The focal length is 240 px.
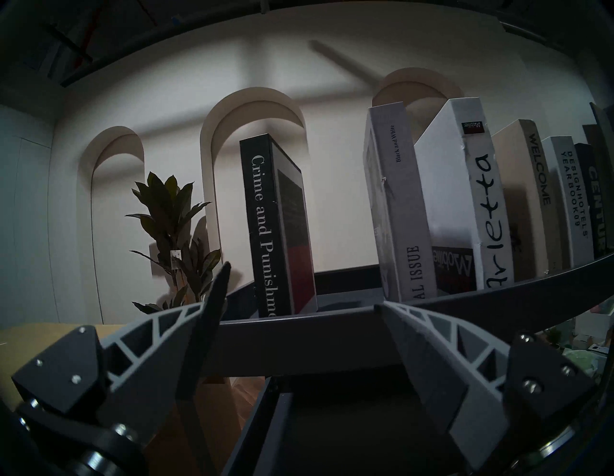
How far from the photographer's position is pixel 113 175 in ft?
6.260

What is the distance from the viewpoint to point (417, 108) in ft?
5.790

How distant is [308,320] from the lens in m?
0.220

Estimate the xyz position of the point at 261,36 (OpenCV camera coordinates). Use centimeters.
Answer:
(-34.4, -165.5, 167.3)

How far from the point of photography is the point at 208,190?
1.740 m

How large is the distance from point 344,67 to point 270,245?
6.251 ft

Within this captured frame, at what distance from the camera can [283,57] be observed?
5.429ft

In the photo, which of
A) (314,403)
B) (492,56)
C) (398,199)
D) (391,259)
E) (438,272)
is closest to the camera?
(398,199)

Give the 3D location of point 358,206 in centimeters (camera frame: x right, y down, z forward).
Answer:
(37.5, -22.2, 157.7)

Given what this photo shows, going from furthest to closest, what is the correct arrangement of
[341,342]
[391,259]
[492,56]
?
[492,56] → [391,259] → [341,342]

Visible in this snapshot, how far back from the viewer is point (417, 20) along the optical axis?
1.595 metres

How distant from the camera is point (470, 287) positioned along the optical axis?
0.852ft

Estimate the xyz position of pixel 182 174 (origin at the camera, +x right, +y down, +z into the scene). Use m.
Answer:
(-0.897, -0.478, 1.666)

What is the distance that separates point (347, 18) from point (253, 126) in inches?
47.60

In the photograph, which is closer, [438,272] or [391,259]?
[391,259]

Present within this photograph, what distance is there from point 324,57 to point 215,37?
3.193 ft

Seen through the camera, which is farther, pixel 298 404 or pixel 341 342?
pixel 298 404

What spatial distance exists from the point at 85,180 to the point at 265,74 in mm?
1890

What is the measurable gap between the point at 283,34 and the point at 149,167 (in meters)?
1.512

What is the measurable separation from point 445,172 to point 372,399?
490mm

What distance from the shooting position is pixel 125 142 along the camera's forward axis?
1.910 metres

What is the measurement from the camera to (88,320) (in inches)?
67.56

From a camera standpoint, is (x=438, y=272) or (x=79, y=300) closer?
(x=438, y=272)
